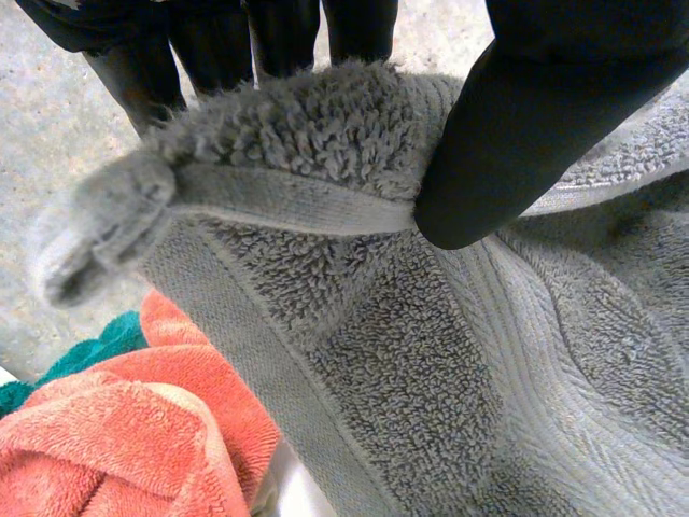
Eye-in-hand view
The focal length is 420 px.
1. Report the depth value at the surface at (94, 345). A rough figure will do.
15 inches
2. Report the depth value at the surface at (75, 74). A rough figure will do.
20 inches
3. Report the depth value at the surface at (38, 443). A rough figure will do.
7 inches
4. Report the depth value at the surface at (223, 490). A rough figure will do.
6 inches
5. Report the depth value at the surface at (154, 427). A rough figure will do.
7 inches
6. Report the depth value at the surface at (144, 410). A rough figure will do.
8 inches
